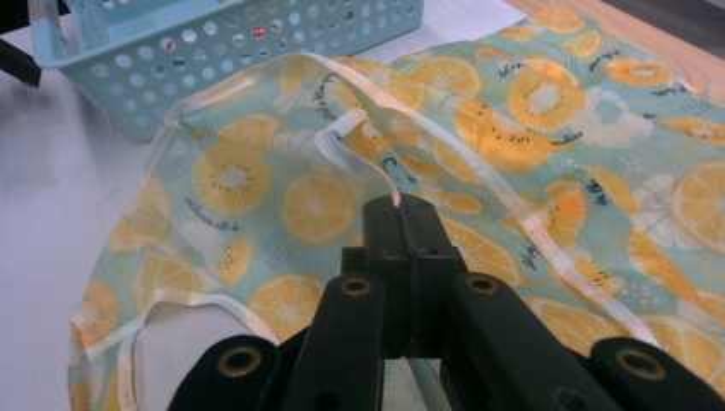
Measure the surface at (529, 189) to the cloth at (546, 110), straight line. Measure in centimetres. Format: JSON
Answer:
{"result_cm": 5.2}
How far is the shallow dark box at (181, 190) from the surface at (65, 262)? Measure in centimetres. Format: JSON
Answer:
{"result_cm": null}
How far back from the lens is the surface at (486, 35)? Measure in centimetres. Format: JSON
Answer:
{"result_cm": 33.6}
